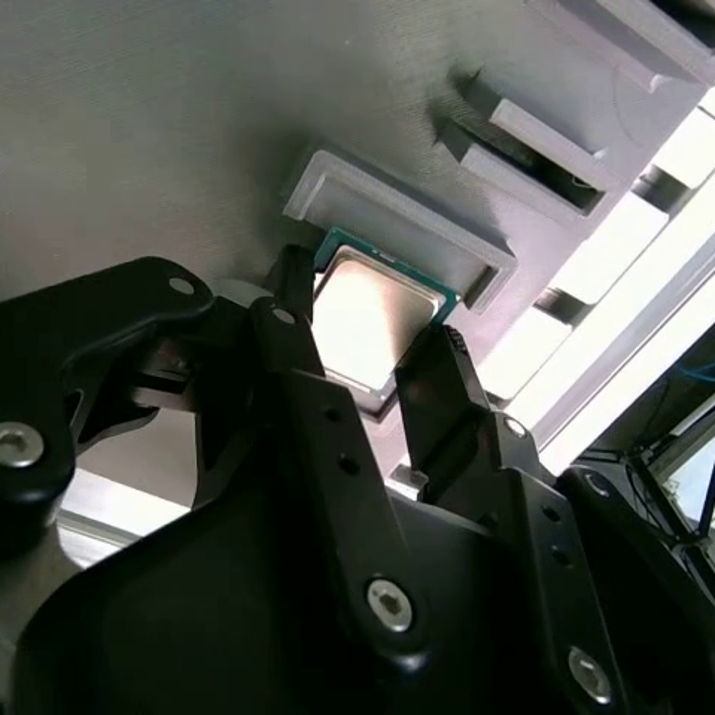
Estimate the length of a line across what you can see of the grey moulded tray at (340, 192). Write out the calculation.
Actual size ≈ 5.8 cm
Edge pixels: (299, 175), (506, 282)
Size in the image = sqrt((506 - 299)^2 + (282 - 175)^2) = 233 px
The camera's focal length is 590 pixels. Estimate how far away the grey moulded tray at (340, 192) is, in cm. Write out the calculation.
Depth = focal length * actual size / size in the image = 590 * 5.8 / 233 = 14.7 cm
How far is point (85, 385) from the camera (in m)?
0.09
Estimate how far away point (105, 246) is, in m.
0.16
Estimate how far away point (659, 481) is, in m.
1.20
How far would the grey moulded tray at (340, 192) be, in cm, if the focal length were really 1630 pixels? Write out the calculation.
Depth = focal length * actual size / size in the image = 1630 * 5.8 / 233 = 40.6 cm
